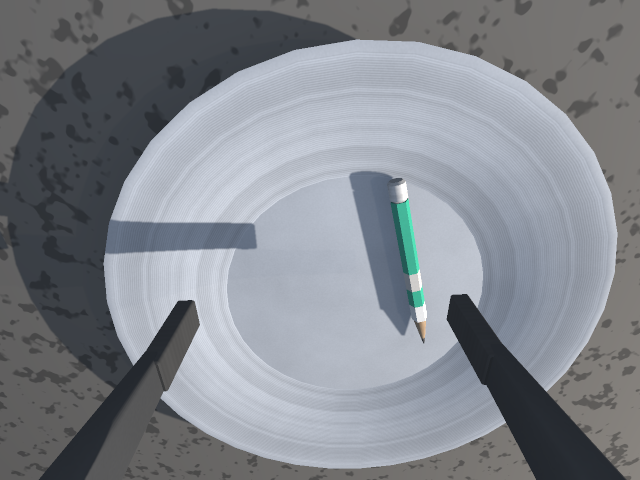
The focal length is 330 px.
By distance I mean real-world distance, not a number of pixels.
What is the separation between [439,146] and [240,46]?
82mm

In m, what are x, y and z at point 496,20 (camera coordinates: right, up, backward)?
(0.062, 0.078, -0.117)

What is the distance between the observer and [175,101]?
4.98 inches

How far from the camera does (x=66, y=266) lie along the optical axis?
0.516 feet

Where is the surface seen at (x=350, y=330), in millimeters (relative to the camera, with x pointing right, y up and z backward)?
(16, -47, -172)

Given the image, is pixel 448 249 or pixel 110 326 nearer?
pixel 448 249

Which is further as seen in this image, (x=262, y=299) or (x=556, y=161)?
(x=262, y=299)

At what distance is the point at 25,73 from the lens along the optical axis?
0.122 meters

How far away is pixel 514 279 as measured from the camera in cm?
15.4

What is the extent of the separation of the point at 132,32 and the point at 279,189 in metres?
0.075

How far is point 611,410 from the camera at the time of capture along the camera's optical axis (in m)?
0.208

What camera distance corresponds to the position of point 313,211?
14.3 centimetres

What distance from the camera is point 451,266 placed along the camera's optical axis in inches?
6.13

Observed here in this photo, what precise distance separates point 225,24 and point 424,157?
8.7cm

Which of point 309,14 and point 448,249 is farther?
point 448,249

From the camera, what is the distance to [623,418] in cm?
21.1

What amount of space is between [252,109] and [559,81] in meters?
0.116

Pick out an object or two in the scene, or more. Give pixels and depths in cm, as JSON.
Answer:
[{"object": "pencil", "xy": [408, 252], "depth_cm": 14.3}, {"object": "plate", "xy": [325, 258], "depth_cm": 15.3}]
